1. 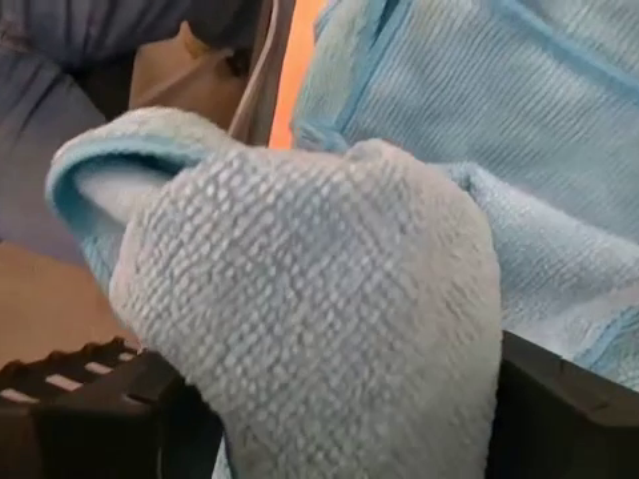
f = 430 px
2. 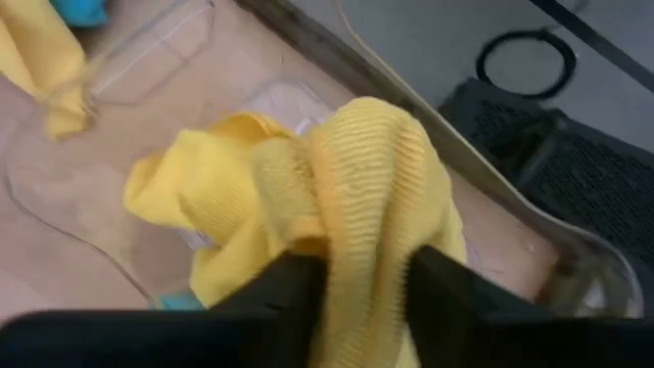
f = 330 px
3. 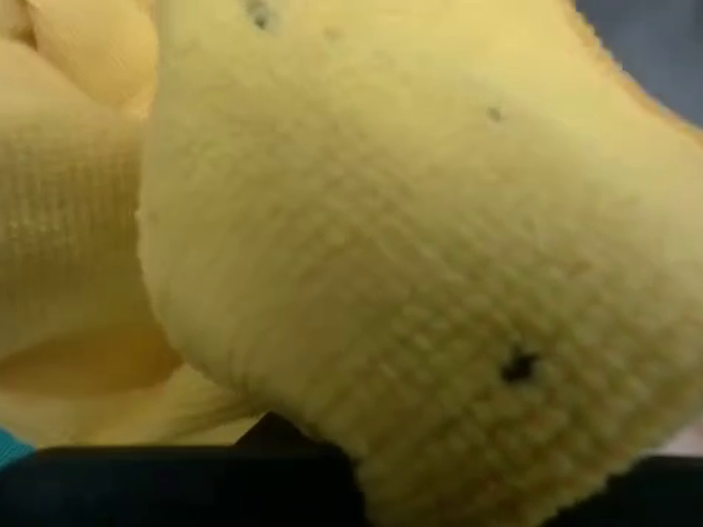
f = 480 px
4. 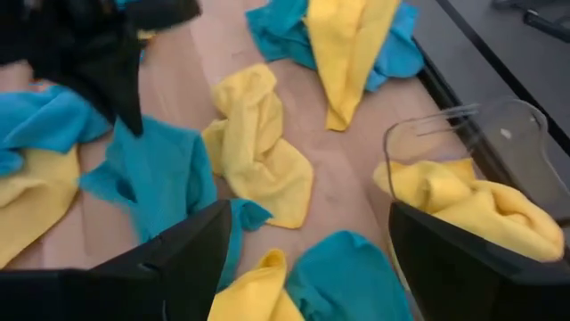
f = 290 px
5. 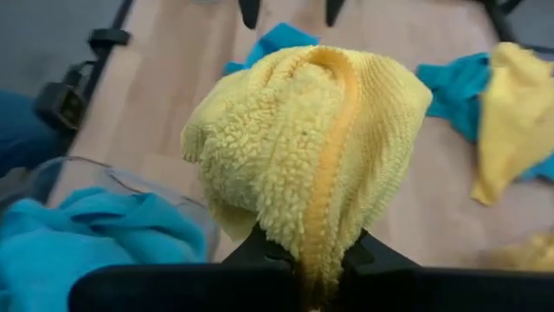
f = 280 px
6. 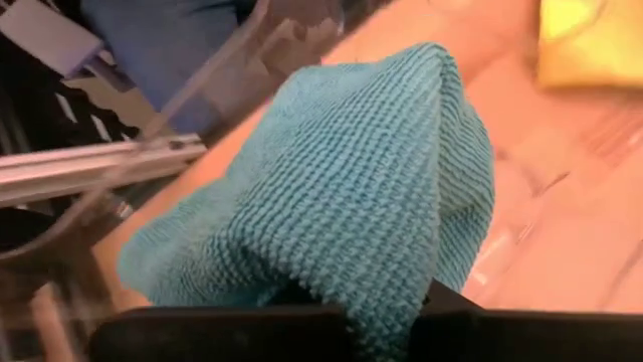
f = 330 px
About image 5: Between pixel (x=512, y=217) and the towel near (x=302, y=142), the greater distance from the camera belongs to pixel (x=512, y=217).
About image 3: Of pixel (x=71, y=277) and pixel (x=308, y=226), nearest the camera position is pixel (x=308, y=226).
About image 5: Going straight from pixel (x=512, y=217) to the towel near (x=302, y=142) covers 47cm.
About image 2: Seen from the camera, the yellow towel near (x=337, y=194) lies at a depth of 8cm.
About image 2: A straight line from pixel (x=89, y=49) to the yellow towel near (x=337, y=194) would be 27cm long.
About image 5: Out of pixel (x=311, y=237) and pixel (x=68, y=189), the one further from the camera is pixel (x=68, y=189).
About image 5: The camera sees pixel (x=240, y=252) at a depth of 6cm.
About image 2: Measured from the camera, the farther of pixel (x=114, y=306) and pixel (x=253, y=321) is pixel (x=114, y=306).
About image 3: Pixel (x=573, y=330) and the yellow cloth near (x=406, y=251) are 2cm apart.
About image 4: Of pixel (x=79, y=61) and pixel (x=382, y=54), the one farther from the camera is pixel (x=382, y=54).
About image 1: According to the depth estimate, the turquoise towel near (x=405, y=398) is 7cm from the camera.
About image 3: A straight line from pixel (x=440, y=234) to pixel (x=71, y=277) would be 9cm long.
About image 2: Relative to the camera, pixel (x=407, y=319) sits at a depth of 9cm.
